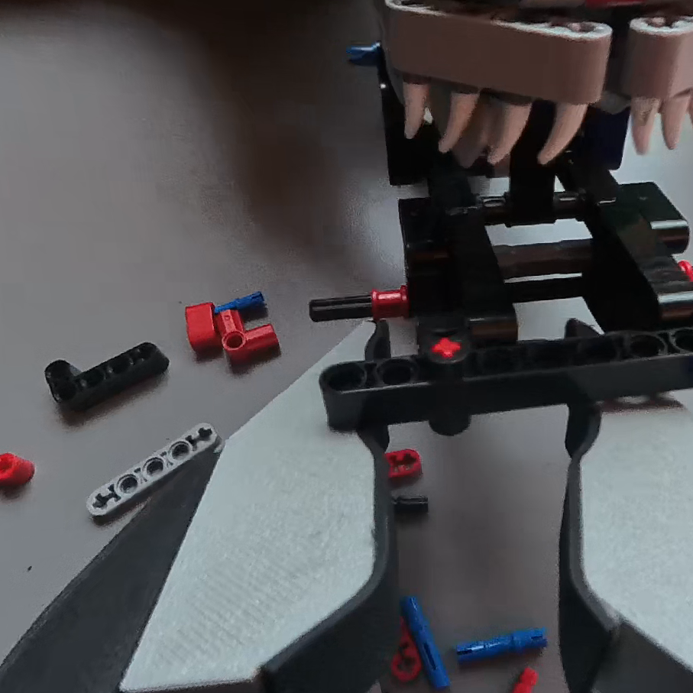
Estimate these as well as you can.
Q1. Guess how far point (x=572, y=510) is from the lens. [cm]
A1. Somewhere near 7.8 centimetres.

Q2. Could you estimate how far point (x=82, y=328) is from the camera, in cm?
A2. Maybe 22.1 centimetres.

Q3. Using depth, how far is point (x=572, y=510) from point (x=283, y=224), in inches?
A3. My estimate is 6.7 inches.

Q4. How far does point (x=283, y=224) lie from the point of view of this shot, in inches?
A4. It's about 8.9 inches away.

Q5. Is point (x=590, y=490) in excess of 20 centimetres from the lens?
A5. nope

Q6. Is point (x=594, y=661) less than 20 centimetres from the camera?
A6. yep

